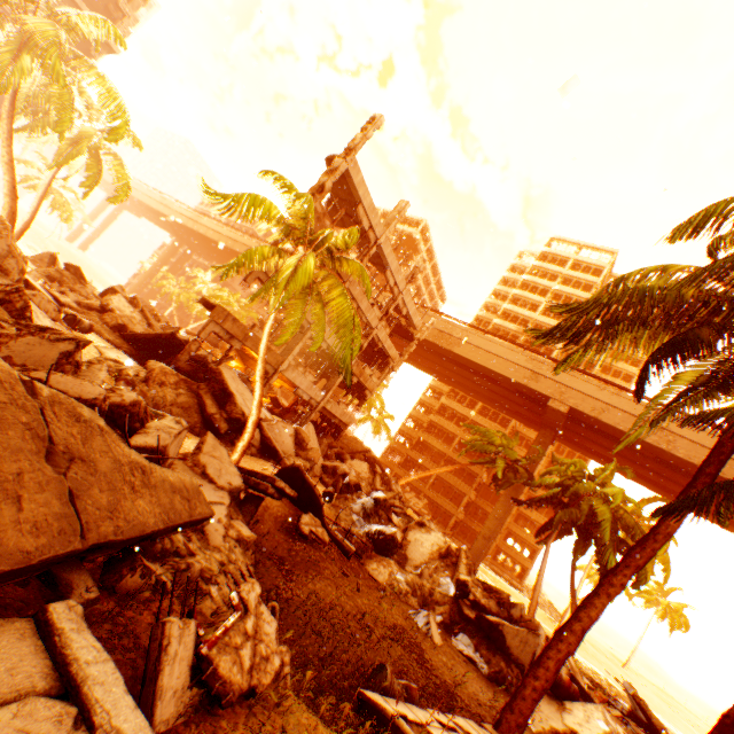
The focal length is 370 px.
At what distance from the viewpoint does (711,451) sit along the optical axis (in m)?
7.22

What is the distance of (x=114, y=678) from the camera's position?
2.83 meters

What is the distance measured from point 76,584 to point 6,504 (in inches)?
51.4

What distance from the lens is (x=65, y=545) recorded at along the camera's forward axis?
3096 mm

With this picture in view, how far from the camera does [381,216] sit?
237ft

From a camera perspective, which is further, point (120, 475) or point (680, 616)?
point (680, 616)

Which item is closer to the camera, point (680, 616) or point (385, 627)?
point (385, 627)

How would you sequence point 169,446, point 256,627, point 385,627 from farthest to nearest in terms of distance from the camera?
1. point 385,627
2. point 169,446
3. point 256,627

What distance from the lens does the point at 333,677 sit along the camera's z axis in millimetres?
6531

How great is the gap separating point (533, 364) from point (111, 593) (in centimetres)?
3492

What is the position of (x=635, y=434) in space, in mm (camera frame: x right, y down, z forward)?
(7151, 1784, 9758)

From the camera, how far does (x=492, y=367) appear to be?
35219 mm

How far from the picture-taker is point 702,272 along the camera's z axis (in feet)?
18.6

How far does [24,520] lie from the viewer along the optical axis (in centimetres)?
289

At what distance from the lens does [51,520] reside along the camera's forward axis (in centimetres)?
309

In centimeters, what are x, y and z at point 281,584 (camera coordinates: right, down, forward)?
(-186, 474, 800)

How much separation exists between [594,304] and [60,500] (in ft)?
29.8

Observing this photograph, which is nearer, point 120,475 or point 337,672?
point 120,475

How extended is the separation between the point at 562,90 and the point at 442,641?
1383 cm

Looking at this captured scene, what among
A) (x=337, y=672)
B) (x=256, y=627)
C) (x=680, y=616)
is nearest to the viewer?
(x=256, y=627)

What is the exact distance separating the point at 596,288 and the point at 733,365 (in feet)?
177

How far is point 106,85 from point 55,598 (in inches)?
753

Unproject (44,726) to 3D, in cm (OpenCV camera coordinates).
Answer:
(-201, 224, 229)
